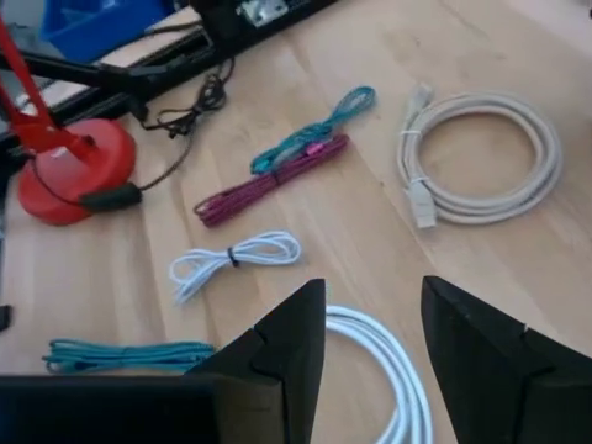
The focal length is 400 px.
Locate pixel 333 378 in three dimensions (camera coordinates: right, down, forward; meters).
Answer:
(0.028, 0.115, 0.292)

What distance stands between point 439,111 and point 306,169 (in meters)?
0.140

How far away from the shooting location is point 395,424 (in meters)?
0.255

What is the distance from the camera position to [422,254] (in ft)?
1.036

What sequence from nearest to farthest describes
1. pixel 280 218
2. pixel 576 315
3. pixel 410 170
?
pixel 576 315
pixel 410 170
pixel 280 218

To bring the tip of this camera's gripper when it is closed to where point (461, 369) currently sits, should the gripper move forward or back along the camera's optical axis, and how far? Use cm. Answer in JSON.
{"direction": "back", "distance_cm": 3.2}

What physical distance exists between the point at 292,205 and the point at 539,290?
8.75 inches

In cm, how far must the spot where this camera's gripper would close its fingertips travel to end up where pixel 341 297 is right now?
21.9

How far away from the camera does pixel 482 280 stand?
289 mm

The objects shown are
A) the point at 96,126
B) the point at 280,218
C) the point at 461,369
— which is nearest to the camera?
the point at 461,369

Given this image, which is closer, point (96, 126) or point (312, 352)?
point (312, 352)

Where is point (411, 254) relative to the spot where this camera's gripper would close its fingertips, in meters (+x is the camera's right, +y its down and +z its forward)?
(0.074, 0.008, 0.212)

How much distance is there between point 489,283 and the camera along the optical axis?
0.286 meters

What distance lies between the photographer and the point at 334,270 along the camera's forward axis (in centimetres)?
33.6

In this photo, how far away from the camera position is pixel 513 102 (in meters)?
0.346

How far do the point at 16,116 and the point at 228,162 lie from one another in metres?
0.218

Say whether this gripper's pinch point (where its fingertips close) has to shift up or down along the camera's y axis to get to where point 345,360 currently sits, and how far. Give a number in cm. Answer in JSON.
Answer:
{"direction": "down", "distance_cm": 8.4}

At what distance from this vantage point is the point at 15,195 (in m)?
0.550

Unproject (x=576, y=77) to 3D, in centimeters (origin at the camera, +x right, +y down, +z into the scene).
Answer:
(26.3, -13.6, 34.8)

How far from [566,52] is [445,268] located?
259 mm

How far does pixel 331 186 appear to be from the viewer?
0.382m

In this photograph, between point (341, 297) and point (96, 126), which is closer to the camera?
point (341, 297)

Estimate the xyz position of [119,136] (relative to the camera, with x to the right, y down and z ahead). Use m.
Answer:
(-0.210, -0.103, 0.498)

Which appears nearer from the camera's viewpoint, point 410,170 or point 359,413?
point 359,413

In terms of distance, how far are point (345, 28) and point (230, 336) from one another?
394 millimetres

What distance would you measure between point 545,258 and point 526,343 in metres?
0.262

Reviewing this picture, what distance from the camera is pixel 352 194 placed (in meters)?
0.370
